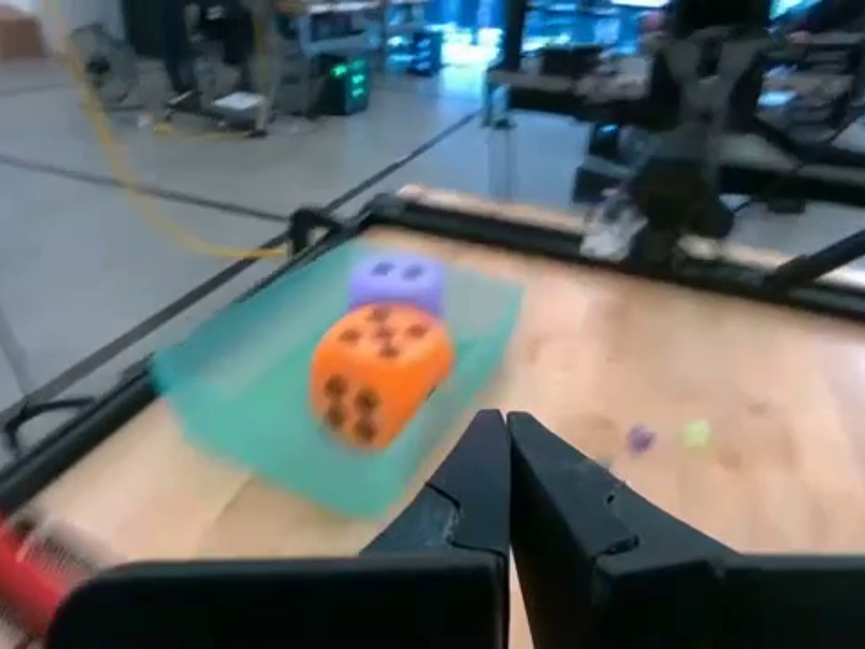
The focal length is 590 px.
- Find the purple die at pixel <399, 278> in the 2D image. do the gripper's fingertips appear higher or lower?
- lower
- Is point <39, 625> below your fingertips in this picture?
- yes
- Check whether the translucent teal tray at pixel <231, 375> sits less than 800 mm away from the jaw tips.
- yes
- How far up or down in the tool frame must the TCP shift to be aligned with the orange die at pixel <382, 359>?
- down by 92 mm
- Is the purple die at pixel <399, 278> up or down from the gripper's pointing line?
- down
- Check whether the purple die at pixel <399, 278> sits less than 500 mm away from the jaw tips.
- yes
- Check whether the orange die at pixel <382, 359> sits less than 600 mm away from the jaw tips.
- yes
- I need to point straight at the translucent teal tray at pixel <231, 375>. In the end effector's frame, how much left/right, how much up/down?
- left by 183 mm, then down by 134 mm
